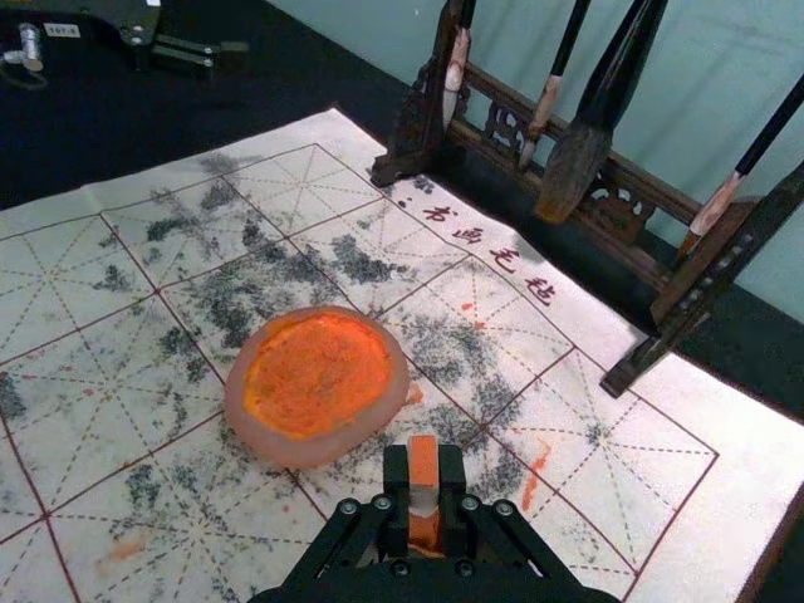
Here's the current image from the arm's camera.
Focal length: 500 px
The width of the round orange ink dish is 10.1 cm.
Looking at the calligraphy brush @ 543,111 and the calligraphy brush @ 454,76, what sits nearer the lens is the calligraphy brush @ 543,111.
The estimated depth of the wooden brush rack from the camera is 31.5 cm.
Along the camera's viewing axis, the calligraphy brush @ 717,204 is 25.3 cm out.
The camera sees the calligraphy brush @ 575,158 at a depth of 29.0 cm.
